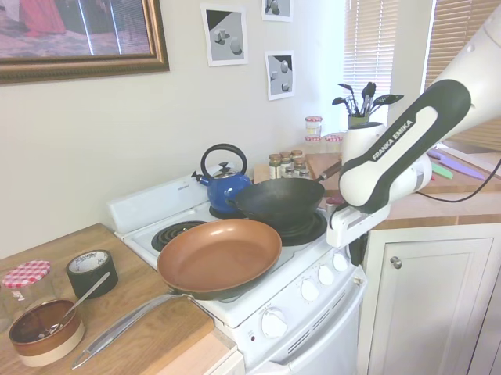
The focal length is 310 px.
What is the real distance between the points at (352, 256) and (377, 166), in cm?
34.0
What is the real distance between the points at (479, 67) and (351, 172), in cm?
22.1
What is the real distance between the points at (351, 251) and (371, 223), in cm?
8.8
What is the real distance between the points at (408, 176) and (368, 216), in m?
0.194
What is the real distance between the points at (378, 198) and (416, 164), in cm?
10.7
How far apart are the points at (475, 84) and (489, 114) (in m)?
0.047
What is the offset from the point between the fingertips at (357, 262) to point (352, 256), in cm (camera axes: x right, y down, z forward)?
-1.5, -1.8, -1.1
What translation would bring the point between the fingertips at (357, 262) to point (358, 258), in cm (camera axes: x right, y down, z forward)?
-0.5, -1.7, -2.4
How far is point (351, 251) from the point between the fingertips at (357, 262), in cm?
4.1
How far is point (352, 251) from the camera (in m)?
0.746
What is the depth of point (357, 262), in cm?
75.0
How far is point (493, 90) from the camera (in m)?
0.373
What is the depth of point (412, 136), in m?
0.435
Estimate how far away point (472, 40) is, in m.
0.393
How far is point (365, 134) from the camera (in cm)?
59.8
